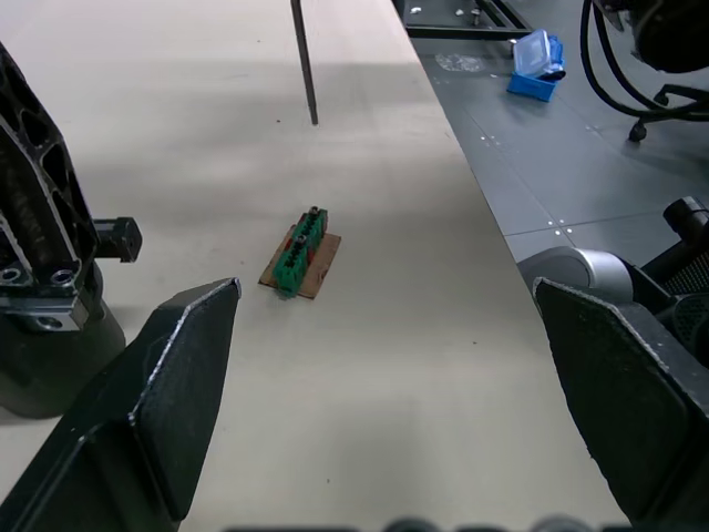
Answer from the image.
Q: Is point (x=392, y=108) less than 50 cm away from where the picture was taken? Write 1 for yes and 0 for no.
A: 1
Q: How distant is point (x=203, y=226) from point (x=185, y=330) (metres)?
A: 0.167 m
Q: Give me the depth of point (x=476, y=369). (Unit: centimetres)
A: 17.9 cm
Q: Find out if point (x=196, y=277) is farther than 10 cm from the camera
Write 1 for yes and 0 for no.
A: 1
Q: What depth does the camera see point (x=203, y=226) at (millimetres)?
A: 228 mm
